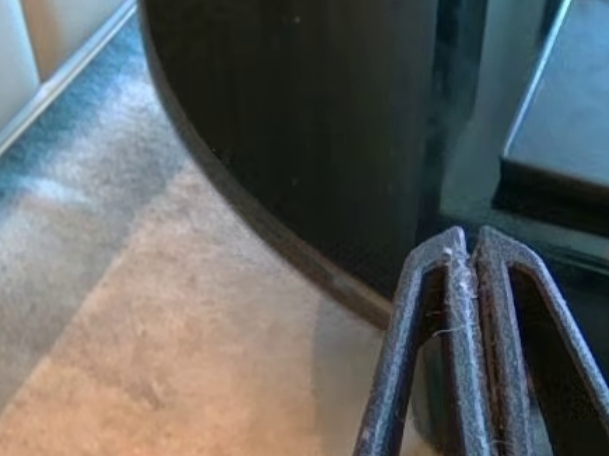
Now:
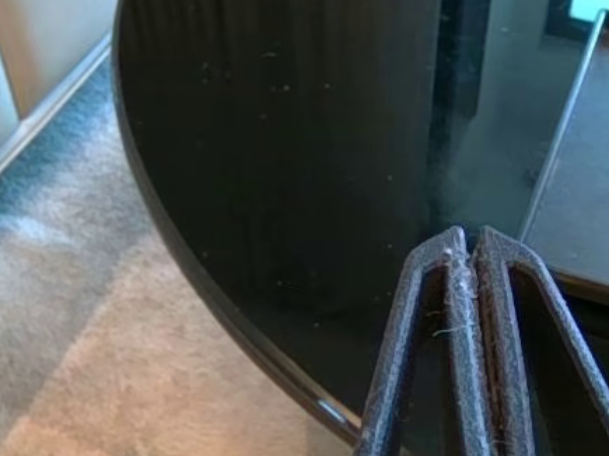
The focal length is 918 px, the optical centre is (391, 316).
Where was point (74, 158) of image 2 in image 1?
[90, 125]
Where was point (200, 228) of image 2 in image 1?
[223, 134]
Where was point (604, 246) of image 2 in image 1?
[583, 152]
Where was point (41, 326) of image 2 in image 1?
[60, 277]
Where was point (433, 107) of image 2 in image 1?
[431, 37]
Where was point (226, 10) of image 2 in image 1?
out of view
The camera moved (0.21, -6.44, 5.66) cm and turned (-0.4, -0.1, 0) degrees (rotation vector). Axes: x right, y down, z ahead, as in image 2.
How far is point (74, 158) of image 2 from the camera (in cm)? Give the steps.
Same point in image 1: (90, 125)
Lens distortion: small
Without the rotation = (90, 125) rotated by (0.4, 0.1, 0) degrees = (91, 118)
Disparity in y = 118 − 158 = -40 px
Pixels from centre = 118 − 316 = -198 px
Depth = (focal length × move down − pixels from centre × move ahead) ÷ disparity = (918 × (-6.44) − (-198) × 5.66) ÷ (-40) = (-5911.92 − (-1120.68)) ÷ (-40) = -4791.24 ÷ (-40) = 119.8 cm
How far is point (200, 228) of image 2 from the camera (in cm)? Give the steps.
Same point in image 1: (223, 134)
Lens distortion: small
Without the rotation = (223, 134) rotated by (0.4, 0.1, 0) degrees = (224, 127)
Disparity in y = 127 − 228 = -101 px
Pixels from centre = 127 − 316 = -189 px
Depth = (focal length × move down − pixels from centre × move ahead) ÷ disparity = (918 × (-6.44) − (-189) × 5.66) ÷ (-101) = (-5911.92 − (-1069.74)) ÷ (-101) = -4842.18 ÷ (-101) = 47.9 cm
